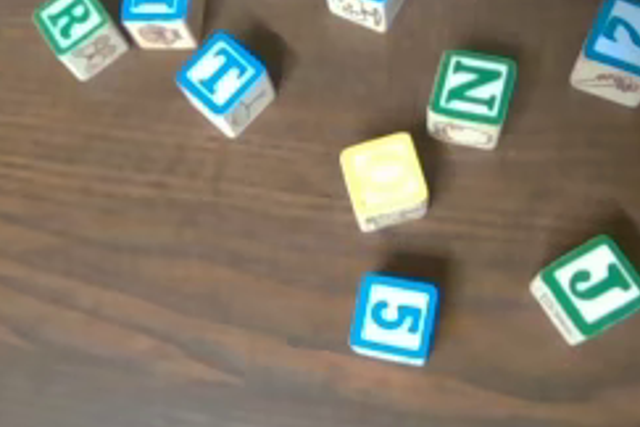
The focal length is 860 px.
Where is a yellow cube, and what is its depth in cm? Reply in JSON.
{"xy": [380, 162], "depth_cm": 35.1}
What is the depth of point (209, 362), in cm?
38.3
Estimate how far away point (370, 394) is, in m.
0.364
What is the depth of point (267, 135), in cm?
39.8
